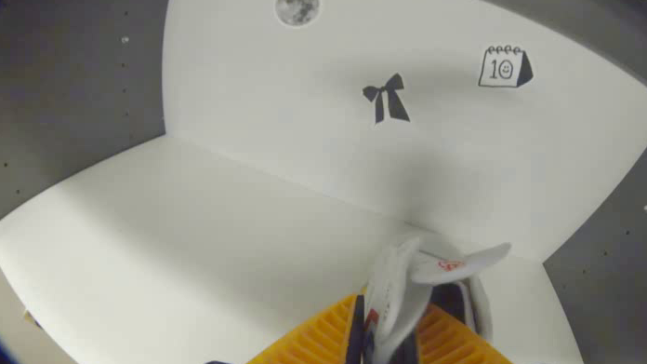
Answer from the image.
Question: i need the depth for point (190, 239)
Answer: It's roughly 0.220 m from the lens.

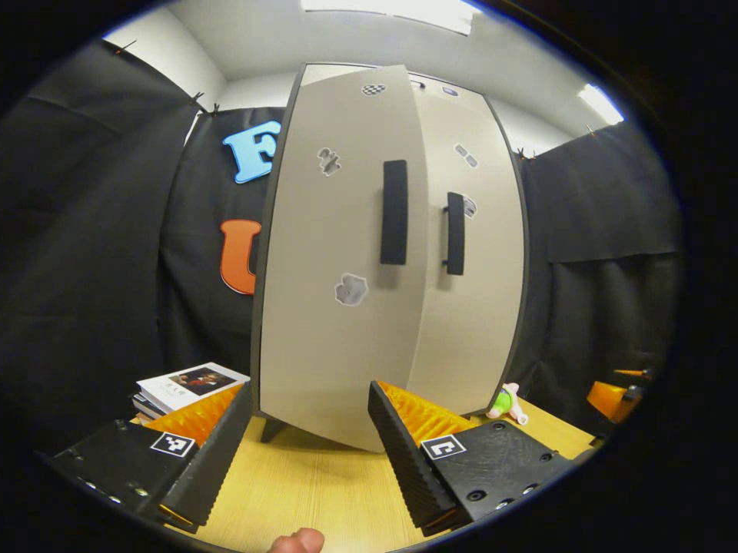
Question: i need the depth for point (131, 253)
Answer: It's roughly 0.497 m from the lens.

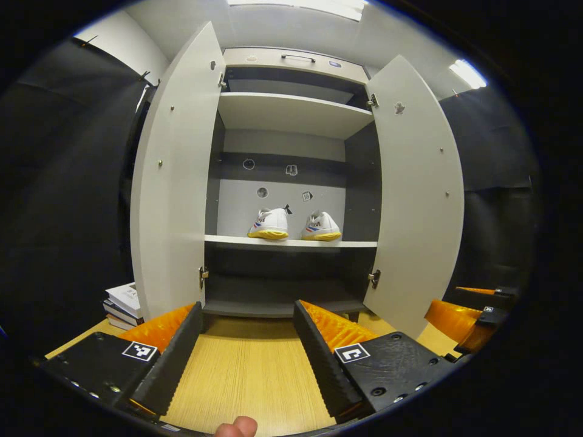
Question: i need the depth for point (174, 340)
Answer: It's roughly 0.071 m from the lens.

